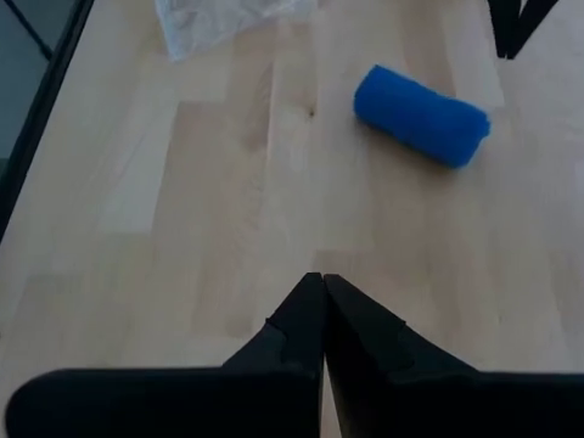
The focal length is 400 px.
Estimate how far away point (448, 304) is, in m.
0.28
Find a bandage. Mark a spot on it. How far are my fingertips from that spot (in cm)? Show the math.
Where the fingertips would meet: at (322, 288), depth: about 10.9 cm
Bandage: at (424, 116), depth: about 31.3 cm
Ahead = object depth - fingertip depth = 31.3 - 10.9 = 20.4 cm
Right of the fingertips: about 10.0 cm
Down from the fingertips: about -10.2 cm
Total distance = sqrt(ahead^2 + right^2 + down^2) = sqrt(20.4^2 + 10.0^2 + (-10.2)^2) = 24.9 cm
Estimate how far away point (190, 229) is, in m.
0.31
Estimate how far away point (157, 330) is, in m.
0.28
